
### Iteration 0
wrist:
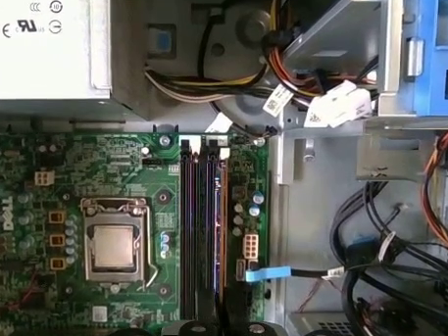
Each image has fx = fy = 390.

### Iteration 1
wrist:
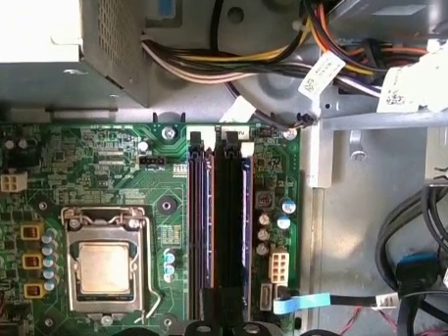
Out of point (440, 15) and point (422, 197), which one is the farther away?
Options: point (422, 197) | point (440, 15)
point (422, 197)
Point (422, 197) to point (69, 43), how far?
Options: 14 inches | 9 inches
9 inches
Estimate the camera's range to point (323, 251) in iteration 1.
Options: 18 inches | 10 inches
10 inches
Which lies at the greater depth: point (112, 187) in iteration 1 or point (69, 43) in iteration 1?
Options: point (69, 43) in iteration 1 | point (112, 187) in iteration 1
point (112, 187) in iteration 1
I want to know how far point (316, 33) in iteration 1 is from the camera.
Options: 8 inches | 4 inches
8 inches
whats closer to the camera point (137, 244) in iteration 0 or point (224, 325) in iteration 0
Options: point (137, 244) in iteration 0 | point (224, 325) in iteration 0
point (224, 325) in iteration 0
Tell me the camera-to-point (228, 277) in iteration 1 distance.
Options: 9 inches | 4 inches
9 inches
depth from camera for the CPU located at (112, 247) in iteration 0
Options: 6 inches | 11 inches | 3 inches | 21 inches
11 inches
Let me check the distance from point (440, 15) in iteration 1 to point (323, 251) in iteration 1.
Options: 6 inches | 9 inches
6 inches
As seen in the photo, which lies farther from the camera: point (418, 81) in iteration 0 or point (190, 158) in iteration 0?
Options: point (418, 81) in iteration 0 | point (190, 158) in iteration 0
point (190, 158) in iteration 0
